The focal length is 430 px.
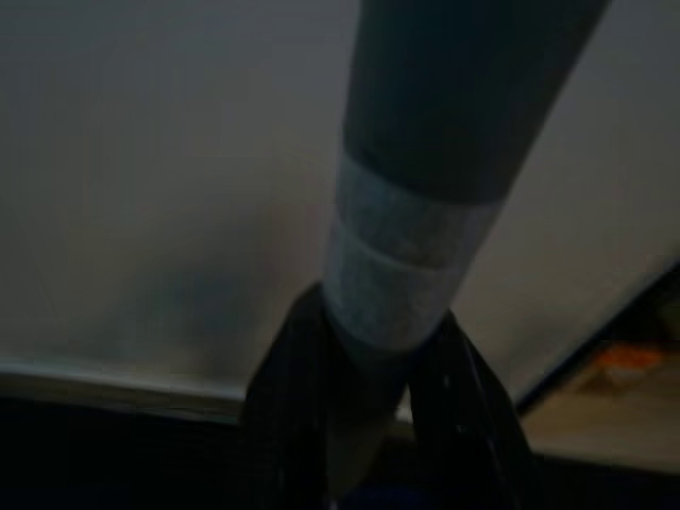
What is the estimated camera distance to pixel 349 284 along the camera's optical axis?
68 millimetres

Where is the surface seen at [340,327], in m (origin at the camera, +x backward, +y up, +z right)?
(-0.073, -0.012, 0.000)

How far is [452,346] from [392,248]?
0.078ft

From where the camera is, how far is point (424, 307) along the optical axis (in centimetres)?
6.7

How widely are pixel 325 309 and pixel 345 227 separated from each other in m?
0.02

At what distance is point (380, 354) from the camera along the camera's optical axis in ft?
0.24

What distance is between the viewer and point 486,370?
0.07 metres

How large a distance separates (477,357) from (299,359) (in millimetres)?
31

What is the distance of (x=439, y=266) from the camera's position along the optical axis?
62mm

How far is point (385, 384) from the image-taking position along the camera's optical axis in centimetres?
8.0

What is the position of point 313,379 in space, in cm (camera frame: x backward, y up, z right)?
(-6.6, -1.9, -0.4)

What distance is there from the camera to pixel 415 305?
0.07 metres

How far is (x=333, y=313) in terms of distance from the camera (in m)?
0.07

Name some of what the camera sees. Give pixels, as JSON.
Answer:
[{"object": "grey broom handle", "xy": [446, 138]}]
